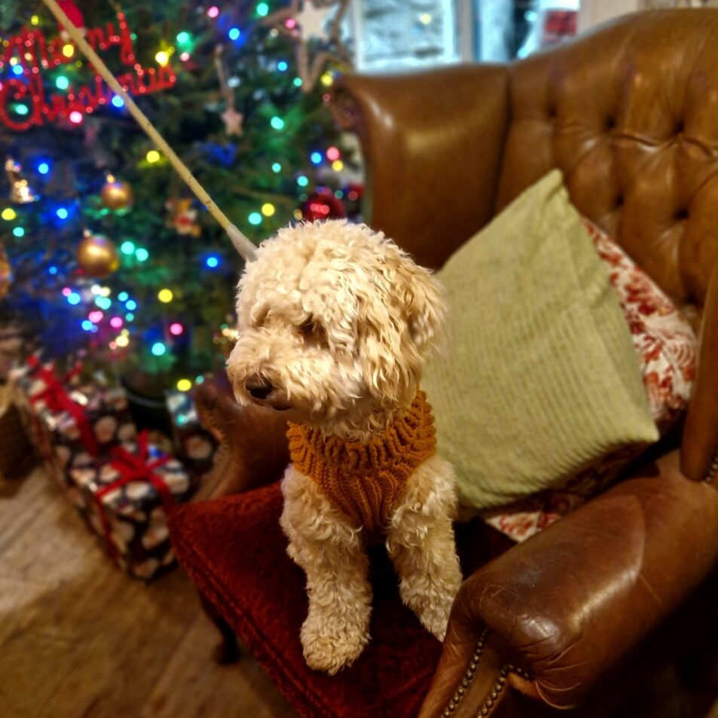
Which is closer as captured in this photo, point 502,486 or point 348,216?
point 502,486

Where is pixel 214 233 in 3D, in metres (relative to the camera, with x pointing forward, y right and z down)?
(2.02, -0.45, -0.39)

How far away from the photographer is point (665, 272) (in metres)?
1.26

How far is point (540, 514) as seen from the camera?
1151 millimetres

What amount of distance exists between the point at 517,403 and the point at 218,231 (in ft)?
4.12

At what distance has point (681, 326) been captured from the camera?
114 cm

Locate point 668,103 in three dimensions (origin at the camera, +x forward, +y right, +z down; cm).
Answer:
(125, 59, -49)

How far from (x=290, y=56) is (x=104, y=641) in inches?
68.5

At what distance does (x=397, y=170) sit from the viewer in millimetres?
1464

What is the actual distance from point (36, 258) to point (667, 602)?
181 centimetres

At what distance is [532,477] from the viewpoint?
1098 mm

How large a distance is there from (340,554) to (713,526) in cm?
57

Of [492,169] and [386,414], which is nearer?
[386,414]

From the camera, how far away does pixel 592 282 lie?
1118 millimetres

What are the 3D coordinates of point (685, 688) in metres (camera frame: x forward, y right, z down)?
(1.45, 0.73, 0.74)

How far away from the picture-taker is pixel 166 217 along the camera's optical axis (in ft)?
6.35

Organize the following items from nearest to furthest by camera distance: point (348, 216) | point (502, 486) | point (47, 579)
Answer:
point (502, 486) < point (47, 579) < point (348, 216)

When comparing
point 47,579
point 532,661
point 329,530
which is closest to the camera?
point 532,661

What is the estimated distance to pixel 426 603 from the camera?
1008 millimetres

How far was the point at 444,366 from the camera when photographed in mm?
1210

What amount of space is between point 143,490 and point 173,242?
2.51 ft

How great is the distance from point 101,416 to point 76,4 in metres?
1.11
